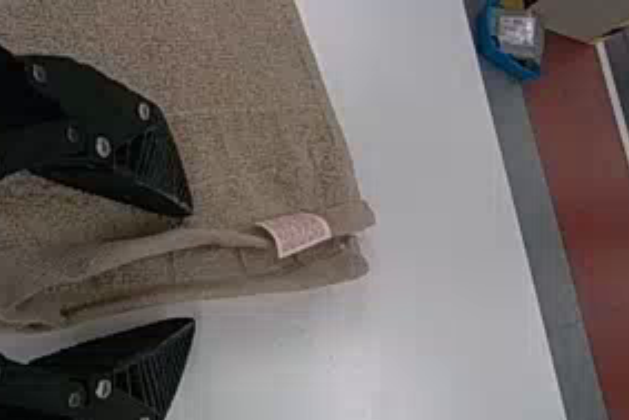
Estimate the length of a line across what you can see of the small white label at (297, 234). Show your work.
True size ~ 1.9 cm
Edges: (290, 215), (304, 250)
Size in the image = sqrt((304 - 290)**2 + (250 - 215)**2) = 38 px
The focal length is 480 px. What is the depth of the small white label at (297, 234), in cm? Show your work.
Distance = focal length * true size / size in the image = 480 * 1.9 / 38 = 24.0 cm
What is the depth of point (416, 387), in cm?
27.7
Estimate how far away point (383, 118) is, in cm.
30.4
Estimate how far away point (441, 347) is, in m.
0.294
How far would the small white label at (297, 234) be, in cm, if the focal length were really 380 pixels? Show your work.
Distance = focal length * true size / size in the image = 380 * 1.9 / 38 = 19.0 cm
